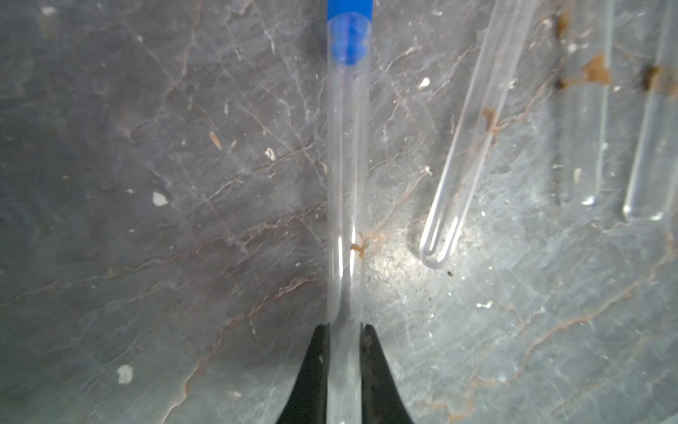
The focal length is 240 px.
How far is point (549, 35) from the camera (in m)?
0.104
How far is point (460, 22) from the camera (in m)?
0.099
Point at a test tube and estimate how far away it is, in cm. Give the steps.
Position in the image: (464, 164)
Opposite edges: (456, 125), (493, 137)
Span in pixels = sqrt((493 - 456)^2 + (137 - 125)^2) = 39 px
True span: about 1.8 cm
Depth = focal length * true span / span in pixels = 240 * 1.8 / 39 = 11.1 cm
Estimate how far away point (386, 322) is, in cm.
11.1
